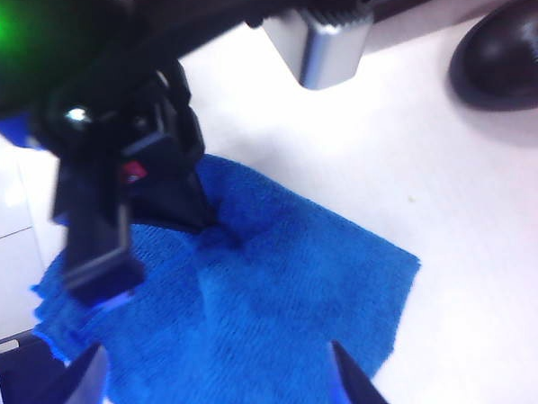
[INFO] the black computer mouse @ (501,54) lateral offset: 13.1 cm right
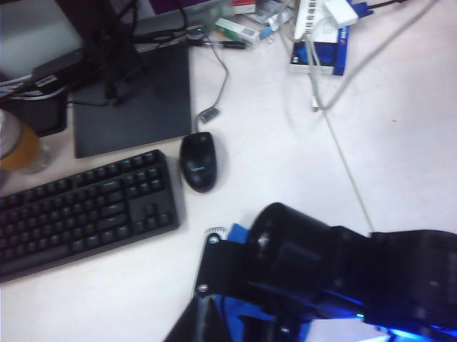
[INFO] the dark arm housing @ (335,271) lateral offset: 7.1 cm right
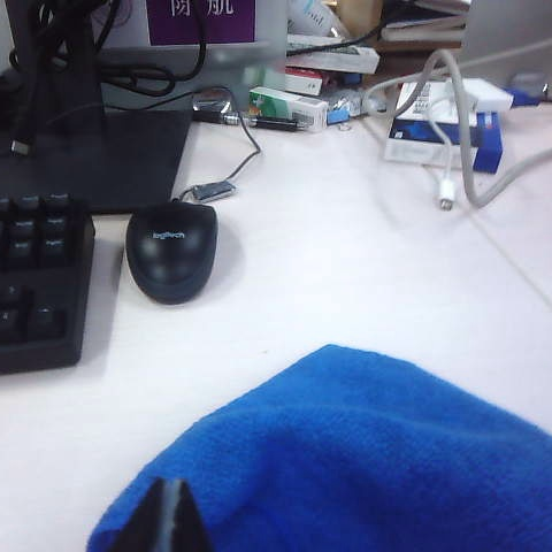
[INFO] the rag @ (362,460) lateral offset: 5.4 cm right
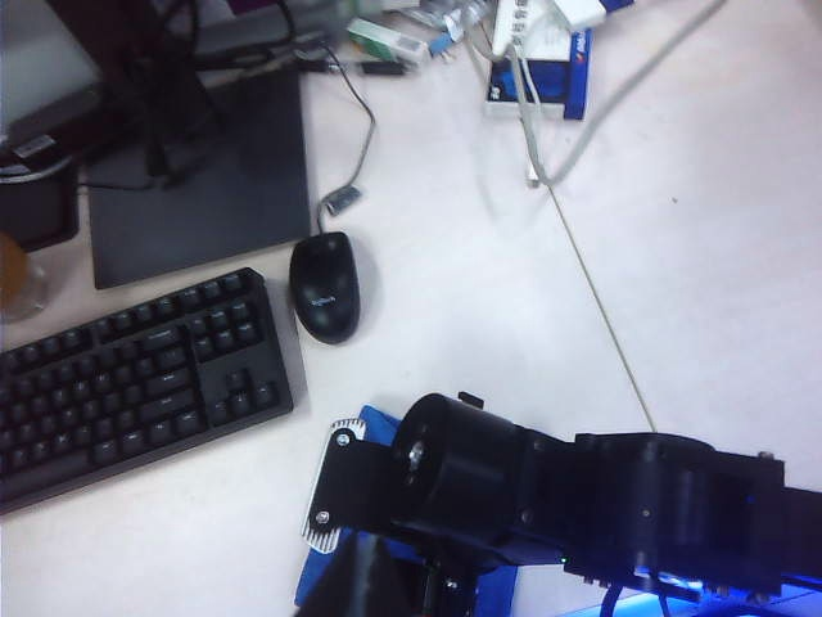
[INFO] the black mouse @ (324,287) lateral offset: 8.1 cm left
